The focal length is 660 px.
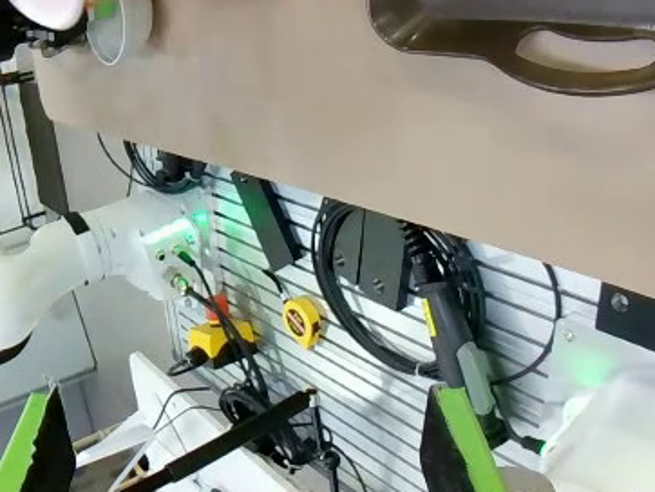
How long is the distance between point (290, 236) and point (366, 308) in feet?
0.498

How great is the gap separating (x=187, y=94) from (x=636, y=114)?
463 mm

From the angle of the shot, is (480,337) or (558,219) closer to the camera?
(558,219)

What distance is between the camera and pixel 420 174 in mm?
447

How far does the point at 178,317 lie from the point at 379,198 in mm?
711

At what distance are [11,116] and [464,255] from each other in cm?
393.0

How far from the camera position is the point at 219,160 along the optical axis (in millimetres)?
644

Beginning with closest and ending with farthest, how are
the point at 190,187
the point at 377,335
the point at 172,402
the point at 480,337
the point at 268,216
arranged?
the point at 480,337
the point at 377,335
the point at 268,216
the point at 190,187
the point at 172,402

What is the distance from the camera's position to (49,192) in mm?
4037

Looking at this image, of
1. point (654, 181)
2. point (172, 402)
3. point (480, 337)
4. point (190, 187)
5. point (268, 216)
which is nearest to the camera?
point (654, 181)

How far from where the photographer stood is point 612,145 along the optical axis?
332 mm

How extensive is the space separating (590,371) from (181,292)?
651 mm

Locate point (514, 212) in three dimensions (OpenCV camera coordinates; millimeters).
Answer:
(116, -20, 397)

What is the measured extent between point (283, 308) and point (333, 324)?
89 millimetres

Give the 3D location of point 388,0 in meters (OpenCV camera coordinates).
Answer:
(0.041, -0.152, 0.391)

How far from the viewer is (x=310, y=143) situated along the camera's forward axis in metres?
0.526

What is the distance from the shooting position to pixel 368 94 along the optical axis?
18.10 inches

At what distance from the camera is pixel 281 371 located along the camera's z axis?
96.7 centimetres

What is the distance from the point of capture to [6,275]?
2.738 feet

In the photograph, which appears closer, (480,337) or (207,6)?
(207,6)

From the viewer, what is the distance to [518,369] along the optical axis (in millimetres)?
623

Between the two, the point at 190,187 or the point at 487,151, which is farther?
the point at 190,187

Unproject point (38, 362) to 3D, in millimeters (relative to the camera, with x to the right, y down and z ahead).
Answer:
(-1943, 812, 4122)
